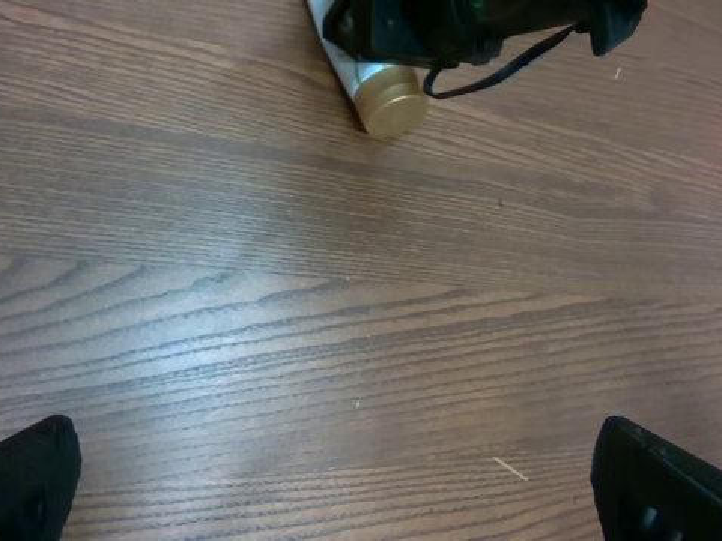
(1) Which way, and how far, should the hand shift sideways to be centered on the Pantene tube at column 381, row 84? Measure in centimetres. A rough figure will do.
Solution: right by 3 centimetres
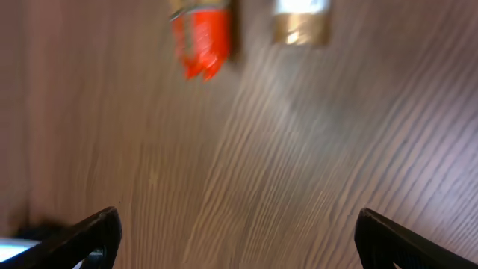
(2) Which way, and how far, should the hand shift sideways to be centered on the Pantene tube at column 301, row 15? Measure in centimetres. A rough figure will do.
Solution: right by 7 centimetres
